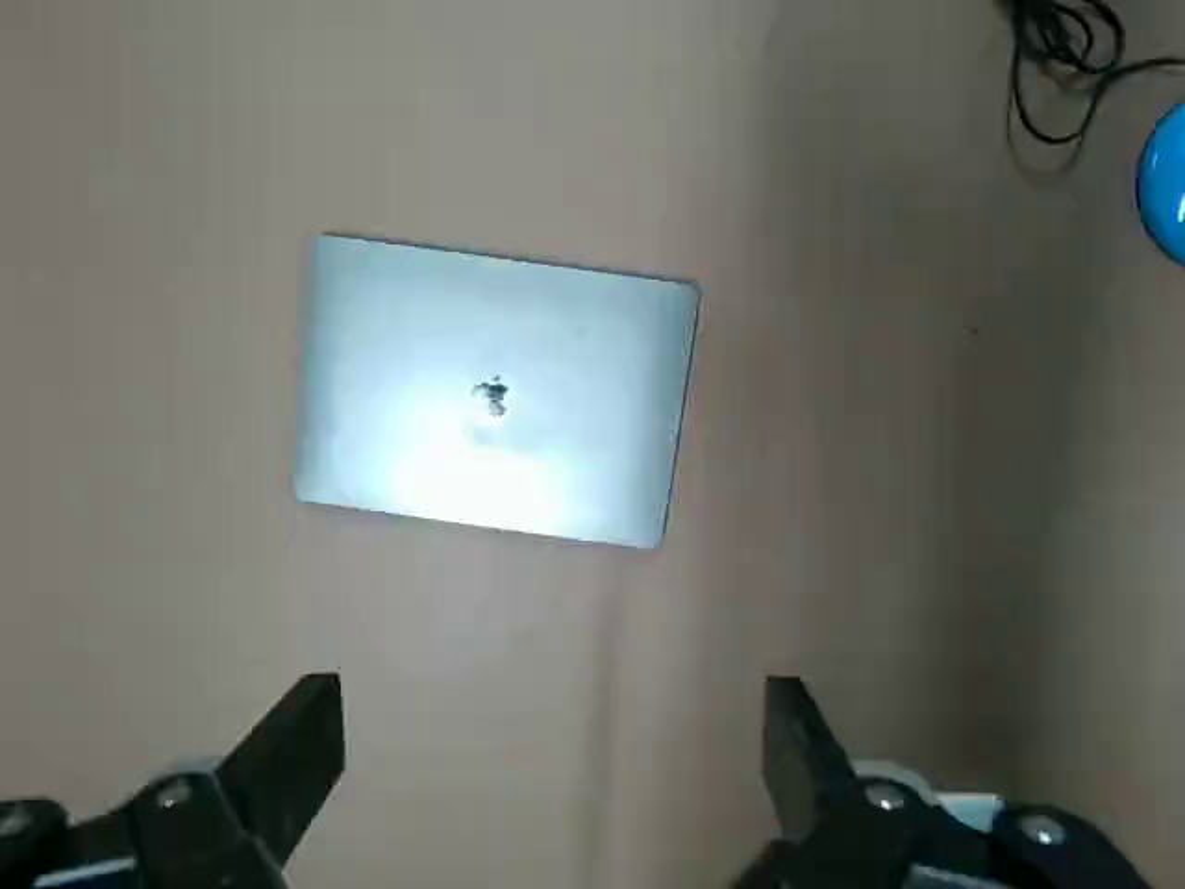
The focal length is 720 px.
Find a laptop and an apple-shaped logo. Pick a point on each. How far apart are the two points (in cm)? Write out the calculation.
Laptop: at (558, 447), depth ~ 58.4 cm
Apple-shaped logo: at (491, 395), depth ~ 58.0 cm
Gap across the image ~ 6.8 cm
Depth gap = 58.4 - 58.0 = 0.4 cm
Total distance = sqrt(gap across the image**2 + depth gap**2) = sqrt(6.8**2 + 0.4**2) = 6.8 cm
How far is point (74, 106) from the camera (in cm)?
55.7
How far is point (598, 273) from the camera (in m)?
0.566
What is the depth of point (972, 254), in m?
0.559
